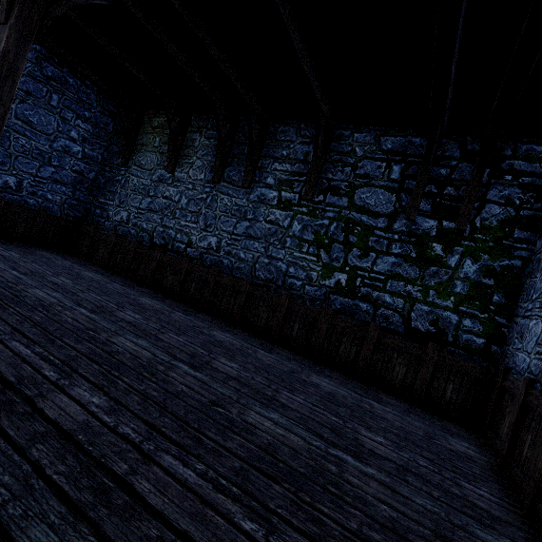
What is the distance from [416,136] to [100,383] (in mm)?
6731

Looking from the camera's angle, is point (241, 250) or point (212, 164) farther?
point (212, 164)

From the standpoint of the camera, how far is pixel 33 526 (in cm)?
133

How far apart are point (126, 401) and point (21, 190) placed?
8846 millimetres

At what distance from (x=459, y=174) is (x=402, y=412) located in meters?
4.42

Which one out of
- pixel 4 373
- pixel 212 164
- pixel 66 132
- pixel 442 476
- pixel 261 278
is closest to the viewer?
pixel 4 373

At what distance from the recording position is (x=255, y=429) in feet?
8.82

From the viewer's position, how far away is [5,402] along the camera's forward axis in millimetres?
2054

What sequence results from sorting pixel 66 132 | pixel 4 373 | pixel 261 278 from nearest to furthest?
pixel 4 373
pixel 261 278
pixel 66 132

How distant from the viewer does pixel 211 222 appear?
803 cm

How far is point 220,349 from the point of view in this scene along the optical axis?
4.71m

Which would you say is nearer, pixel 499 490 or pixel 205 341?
pixel 499 490

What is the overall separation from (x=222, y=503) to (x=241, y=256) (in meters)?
5.99

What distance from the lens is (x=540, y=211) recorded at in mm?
5062

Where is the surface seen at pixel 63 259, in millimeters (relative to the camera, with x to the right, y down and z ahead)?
(-5548, -318, 8309)

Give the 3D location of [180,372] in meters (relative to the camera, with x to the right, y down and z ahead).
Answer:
(-1.01, 1.13, 3.40)

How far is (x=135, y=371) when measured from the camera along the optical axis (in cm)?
309

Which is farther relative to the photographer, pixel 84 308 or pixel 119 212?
pixel 119 212

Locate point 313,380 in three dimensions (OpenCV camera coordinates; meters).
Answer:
(0.65, 1.68, 4.64)

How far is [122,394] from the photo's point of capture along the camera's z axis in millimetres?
2592

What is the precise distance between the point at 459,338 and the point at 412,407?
1527 millimetres

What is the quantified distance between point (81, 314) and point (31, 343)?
1.36 meters

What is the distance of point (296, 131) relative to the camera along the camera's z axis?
7.34 meters
